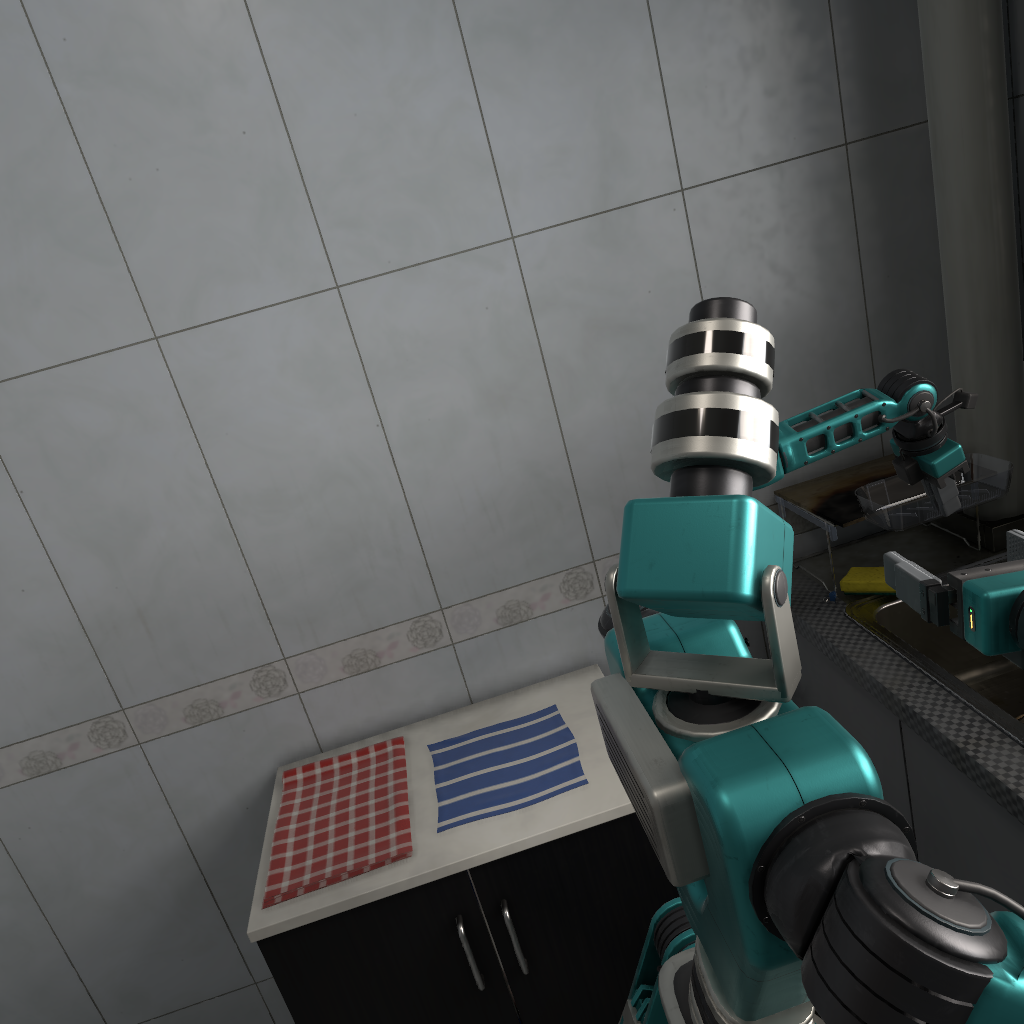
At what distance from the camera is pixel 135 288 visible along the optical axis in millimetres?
1288

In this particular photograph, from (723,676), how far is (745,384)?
23.3cm

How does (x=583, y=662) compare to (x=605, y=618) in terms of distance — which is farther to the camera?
(x=583, y=662)

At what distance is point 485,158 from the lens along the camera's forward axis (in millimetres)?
1317

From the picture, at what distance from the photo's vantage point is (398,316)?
1.364 metres

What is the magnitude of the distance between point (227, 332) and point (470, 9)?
0.626 m

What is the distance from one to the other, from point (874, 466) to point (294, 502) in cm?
107.2

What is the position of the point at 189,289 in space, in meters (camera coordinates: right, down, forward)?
(-0.512, -0.353, 1.301)

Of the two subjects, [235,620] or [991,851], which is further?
[235,620]

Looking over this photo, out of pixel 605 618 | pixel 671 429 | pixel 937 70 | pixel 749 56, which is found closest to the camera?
pixel 671 429

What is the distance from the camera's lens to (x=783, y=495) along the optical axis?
5.022 ft

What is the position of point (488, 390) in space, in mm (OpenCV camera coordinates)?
(-41, -211, 1424)

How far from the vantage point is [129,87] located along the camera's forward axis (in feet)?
3.970

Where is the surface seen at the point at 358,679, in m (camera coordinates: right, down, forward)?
(-0.288, 0.314, 1.537)

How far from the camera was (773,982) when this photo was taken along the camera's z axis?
0.594m

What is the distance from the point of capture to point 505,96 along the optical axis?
4.252 feet

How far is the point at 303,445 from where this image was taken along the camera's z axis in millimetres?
1399

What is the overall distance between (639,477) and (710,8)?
0.773 meters

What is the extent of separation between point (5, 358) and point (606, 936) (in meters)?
1.308

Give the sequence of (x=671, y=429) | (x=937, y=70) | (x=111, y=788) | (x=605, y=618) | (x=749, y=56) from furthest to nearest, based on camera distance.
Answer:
1. (x=111, y=788)
2. (x=749, y=56)
3. (x=937, y=70)
4. (x=605, y=618)
5. (x=671, y=429)

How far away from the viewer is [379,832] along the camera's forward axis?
4.247ft

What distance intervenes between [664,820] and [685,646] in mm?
181

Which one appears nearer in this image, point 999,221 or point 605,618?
point 605,618
